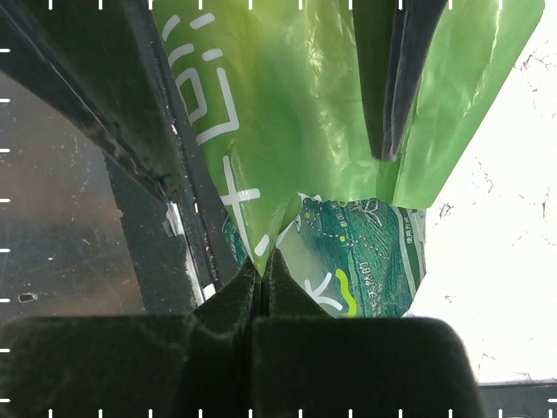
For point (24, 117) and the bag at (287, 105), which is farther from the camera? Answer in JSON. {"answer": "point (24, 117)"}
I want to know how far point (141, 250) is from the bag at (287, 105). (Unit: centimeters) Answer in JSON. {"answer_cm": 25.2}
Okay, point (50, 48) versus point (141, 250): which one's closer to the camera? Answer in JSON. {"answer": "point (50, 48)"}
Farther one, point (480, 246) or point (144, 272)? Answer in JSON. {"answer": "point (144, 272)"}
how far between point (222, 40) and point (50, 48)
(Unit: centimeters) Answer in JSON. {"answer_cm": 6.0}
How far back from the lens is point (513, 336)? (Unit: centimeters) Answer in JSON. {"answer_cm": 26.0}
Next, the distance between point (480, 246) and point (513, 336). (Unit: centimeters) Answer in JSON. {"answer_cm": 7.3}
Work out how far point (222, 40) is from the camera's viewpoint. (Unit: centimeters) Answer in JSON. {"answer_cm": 11.1}
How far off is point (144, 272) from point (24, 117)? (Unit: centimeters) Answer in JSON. {"answer_cm": 20.8}
